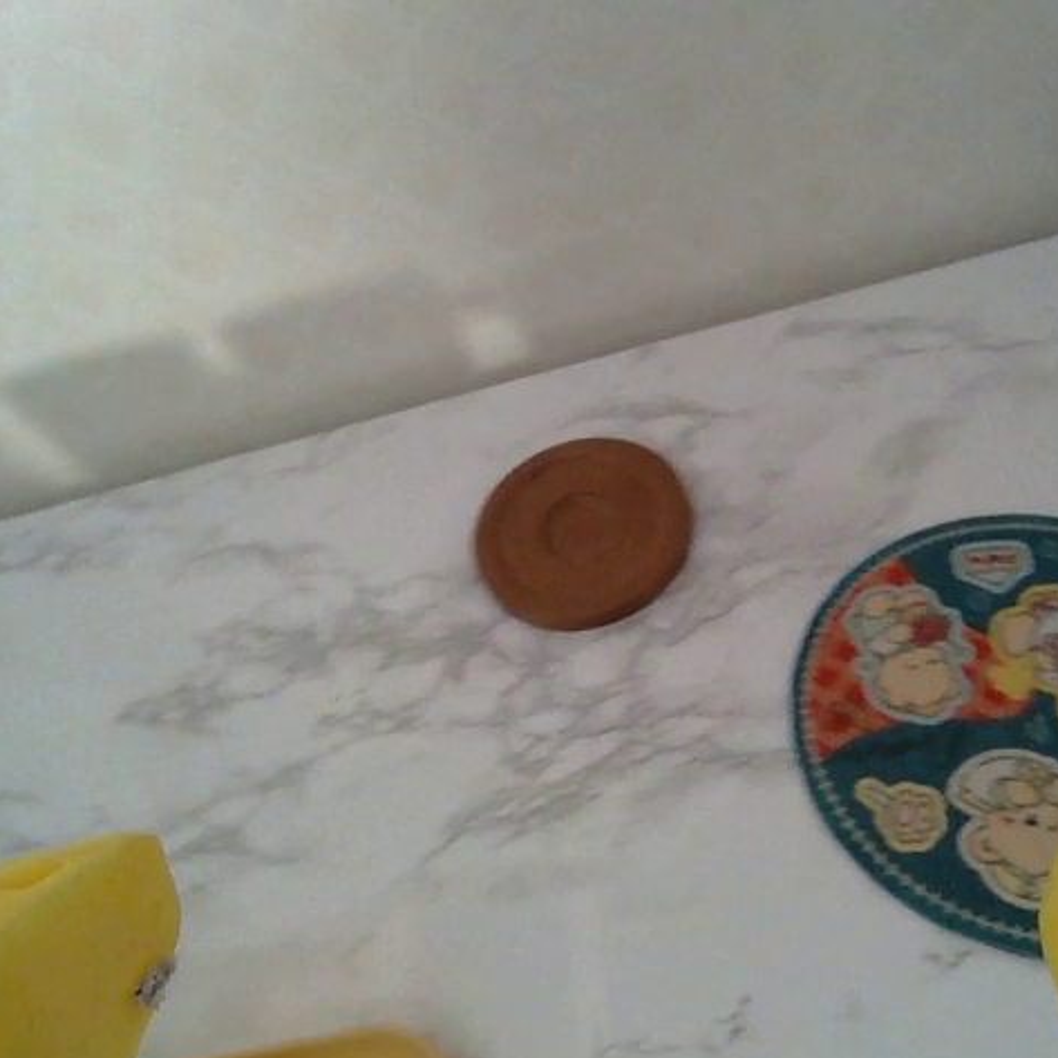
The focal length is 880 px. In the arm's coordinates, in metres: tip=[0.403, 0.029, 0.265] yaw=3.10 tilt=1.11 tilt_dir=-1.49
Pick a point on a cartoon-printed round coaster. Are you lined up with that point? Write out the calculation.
Cartoon-printed round coaster: pixel (1052, 716)
Going straight down, the gripper lands: below the image
Error right in the image ~ 0.115 m
Error up in the image ~ 0.126 m
Image right, in the arm's axes = (cos(yaw), sin(yaw)) = (cos(3.10), sin(3.10)) = (-0.999, 0.042)
Image up, in the arm's axes = (-sin(yaw), cos(yaw)) = (-0.042, -0.999)
Move = error right * image right + error up * image up = 0.115 * (-0.999, 0.042) + 0.126 * (-0.042, -0.999) = (-0.120, -0.121) m
New position = tip + move = (0.403, 0.029) + (-0.120, -0.121) = (0.283, -0.092) m
Length of the move = sqrt((-0.120)**2 + (-0.121)**2) = 0.170 m
Lined up (within 0.02 m)? 0.170 >= 0.02, so no
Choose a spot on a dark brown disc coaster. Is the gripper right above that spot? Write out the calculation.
Dark brown disc coaster: pixel (584, 533)
Going straight down, the gripper lands: below the image
Error right in the image ~ -0.069 m
Error up in the image ~ 0.241 m
Image right, in the arm's axes = (cos(yaw), sin(yaw)) = (cos(3.10), sin(3.10)) = (-0.999, 0.042)
Image up, in the arm's axes = (-sin(yaw), cos(yaw)) = (-0.042, -0.999)
Move = error right * image right + error up * image up = -0.069 * (-0.999, 0.042) + 0.241 * (-0.042, -0.999) = (0.059, -0.244) m
New position = tip + move = (0.403, 0.029) + (0.059, -0.244) = (0.462, -0.215) m
Length of the move = sqrt(0.059**2 + (-0.244)**2) = 0.251 m
Lined up (within 0.02 m)? 0.251 >= 0.02, so no
